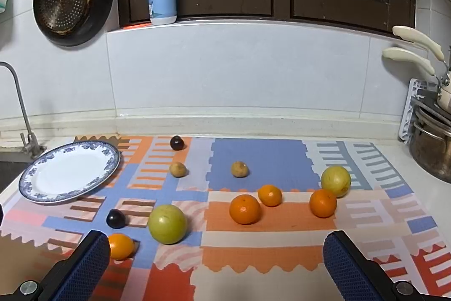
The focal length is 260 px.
Q1. Suppose the orange at pixel (244,208) is dragged straight away from the yellow-green fruit at pixel (335,179). Which way does it move in the camera's view, left or right?
A1. Left.

Q2. Would a coin placed midway between the yellow-green fruit at pixel (335,179) and the orange at pixel (244,208) be on the left of the orange at pixel (244,208) in the photo?
A2. No.

Q3. If the robot was trying to centre the plate at pixel (71,170), did its aim overshoot to the right?
A3. Yes.

